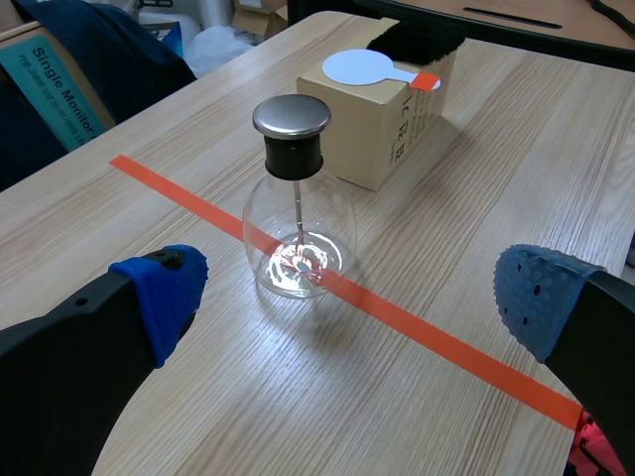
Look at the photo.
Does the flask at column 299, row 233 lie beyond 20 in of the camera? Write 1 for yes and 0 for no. 0
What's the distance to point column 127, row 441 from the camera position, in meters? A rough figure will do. About 0.27 m
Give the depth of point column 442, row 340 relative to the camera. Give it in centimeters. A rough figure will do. About 31 cm
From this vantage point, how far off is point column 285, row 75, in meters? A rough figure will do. About 0.58 m
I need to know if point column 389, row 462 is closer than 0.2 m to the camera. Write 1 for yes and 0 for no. 0
